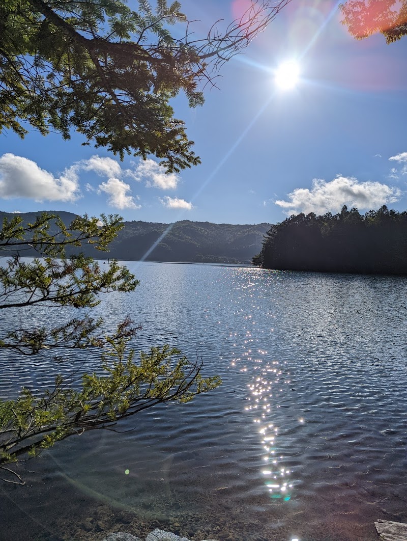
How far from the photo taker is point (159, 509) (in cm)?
701

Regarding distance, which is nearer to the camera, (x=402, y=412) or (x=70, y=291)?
(x=70, y=291)

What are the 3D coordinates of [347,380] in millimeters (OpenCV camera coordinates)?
(7215, 5510, 15539)

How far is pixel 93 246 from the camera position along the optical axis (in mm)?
4566

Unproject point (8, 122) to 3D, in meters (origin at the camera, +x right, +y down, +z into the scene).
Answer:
(-3.79, -2.89, 6.05)

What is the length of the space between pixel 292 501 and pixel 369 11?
50.7ft

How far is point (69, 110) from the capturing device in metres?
6.14

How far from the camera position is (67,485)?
7691mm

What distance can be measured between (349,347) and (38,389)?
1958cm

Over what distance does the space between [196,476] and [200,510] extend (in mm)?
1171

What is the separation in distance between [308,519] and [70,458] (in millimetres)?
6442

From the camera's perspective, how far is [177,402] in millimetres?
13039

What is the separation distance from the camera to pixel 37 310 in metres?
33.0

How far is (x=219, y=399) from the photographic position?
13.3 metres

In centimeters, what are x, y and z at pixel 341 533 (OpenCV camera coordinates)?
(287, 546, 647)

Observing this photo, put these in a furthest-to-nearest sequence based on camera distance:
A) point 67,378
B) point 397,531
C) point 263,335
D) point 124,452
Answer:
1. point 263,335
2. point 67,378
3. point 124,452
4. point 397,531

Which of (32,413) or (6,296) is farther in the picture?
(32,413)

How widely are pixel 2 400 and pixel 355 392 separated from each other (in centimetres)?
1469

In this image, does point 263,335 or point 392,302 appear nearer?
point 263,335

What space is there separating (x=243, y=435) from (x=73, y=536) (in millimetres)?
5839

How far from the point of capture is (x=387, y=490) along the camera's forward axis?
25.4 feet

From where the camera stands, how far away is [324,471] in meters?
8.52

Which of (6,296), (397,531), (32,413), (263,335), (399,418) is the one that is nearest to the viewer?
(6,296)
